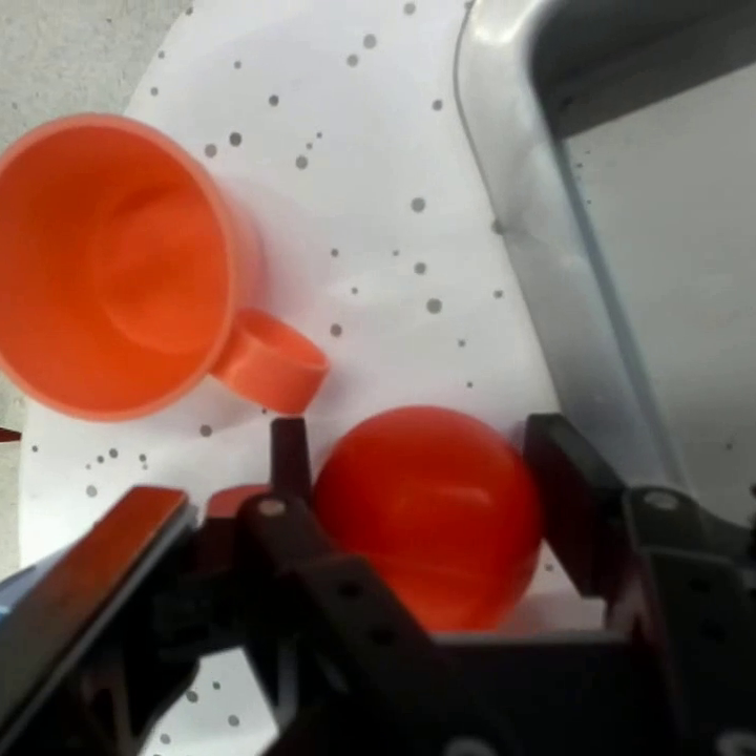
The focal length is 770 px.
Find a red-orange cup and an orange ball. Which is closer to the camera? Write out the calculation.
Red-orange cup: at (111, 264), depth ≈ 18.8 cm
Orange ball: at (424, 486), depth ≈ 14.3 cm
Compare the depths: 14.3 < 18.8
Answer: orange ball
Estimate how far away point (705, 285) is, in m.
0.206
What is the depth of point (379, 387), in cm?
17.9
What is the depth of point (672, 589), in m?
0.095
